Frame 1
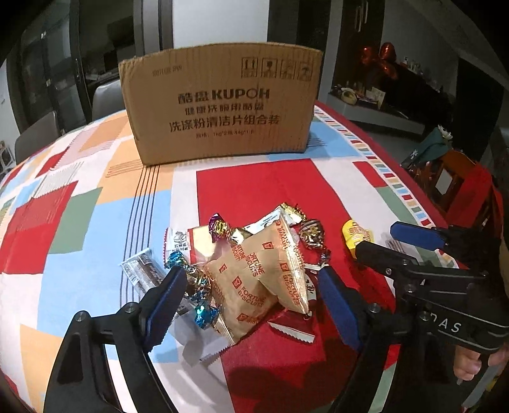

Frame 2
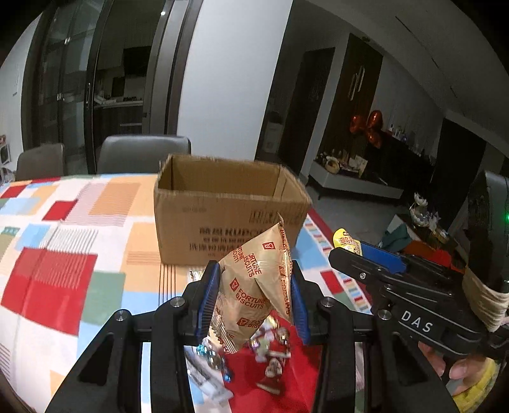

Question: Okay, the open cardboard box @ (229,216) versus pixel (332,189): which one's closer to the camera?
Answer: the open cardboard box @ (229,216)

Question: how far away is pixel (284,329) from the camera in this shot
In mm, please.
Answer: approximately 249 millimetres

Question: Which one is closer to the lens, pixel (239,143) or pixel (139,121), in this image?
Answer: pixel (239,143)

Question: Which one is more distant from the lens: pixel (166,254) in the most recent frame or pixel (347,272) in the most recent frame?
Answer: pixel (166,254) in the most recent frame

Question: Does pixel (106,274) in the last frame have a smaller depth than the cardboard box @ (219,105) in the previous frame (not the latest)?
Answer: no

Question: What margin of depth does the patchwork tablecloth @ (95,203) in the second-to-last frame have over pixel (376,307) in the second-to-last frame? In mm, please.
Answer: approximately 131 millimetres

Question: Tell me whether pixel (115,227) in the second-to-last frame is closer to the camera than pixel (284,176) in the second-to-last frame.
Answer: yes

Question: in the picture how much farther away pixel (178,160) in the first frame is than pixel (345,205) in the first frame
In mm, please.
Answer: approximately 35 millimetres

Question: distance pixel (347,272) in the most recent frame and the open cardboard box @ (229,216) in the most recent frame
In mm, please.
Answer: approximately 179 millimetres

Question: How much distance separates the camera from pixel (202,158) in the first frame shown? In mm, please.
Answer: approximately 254 millimetres

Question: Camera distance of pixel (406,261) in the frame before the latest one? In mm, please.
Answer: approximately 89 millimetres

